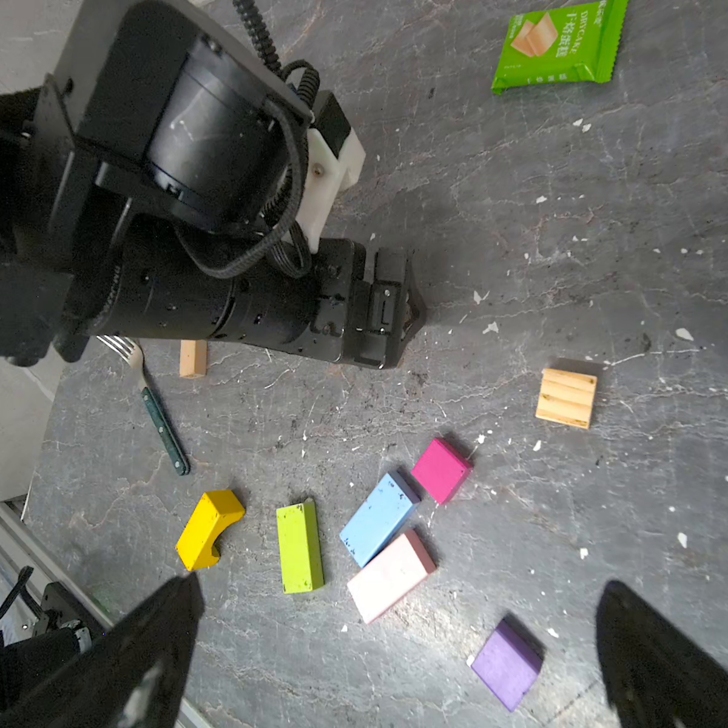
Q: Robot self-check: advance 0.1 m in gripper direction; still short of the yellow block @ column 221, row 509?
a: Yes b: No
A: a: Yes
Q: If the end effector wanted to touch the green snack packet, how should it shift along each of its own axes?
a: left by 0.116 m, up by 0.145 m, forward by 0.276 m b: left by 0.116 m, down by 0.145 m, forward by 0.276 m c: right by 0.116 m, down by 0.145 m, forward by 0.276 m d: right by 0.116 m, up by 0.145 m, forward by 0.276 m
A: d: right by 0.116 m, up by 0.145 m, forward by 0.276 m
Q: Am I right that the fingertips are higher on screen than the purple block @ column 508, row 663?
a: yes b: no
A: a: yes
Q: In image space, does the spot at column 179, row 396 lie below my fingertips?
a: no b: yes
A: a: no
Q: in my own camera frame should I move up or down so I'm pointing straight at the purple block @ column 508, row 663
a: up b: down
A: b: down
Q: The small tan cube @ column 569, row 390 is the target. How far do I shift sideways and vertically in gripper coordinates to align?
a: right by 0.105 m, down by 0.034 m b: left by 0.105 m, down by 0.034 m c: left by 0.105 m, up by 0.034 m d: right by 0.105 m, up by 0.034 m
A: a: right by 0.105 m, down by 0.034 m
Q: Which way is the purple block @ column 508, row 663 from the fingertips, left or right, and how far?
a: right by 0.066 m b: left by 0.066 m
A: a: right by 0.066 m
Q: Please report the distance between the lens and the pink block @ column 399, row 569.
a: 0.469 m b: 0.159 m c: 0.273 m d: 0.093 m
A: c: 0.273 m
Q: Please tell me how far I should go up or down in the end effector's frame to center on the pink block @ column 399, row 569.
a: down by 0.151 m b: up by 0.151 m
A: a: down by 0.151 m
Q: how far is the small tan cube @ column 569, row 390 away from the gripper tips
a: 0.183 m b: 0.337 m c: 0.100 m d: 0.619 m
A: a: 0.183 m
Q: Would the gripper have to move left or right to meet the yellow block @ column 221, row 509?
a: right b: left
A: b: left
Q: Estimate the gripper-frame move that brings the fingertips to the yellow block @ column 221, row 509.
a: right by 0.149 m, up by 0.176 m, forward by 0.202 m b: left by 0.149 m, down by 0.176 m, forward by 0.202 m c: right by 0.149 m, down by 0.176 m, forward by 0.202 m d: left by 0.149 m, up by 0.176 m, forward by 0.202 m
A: b: left by 0.149 m, down by 0.176 m, forward by 0.202 m
